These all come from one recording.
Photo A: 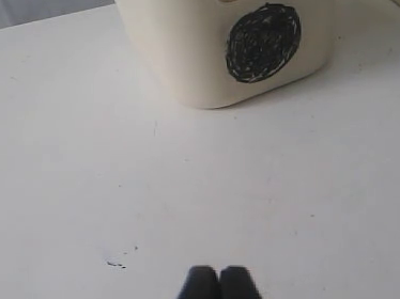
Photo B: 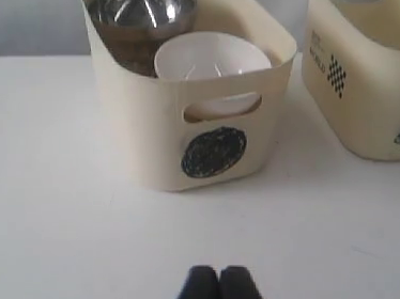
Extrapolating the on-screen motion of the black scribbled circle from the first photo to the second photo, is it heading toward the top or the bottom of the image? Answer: the bottom
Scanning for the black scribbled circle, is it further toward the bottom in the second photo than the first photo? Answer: yes
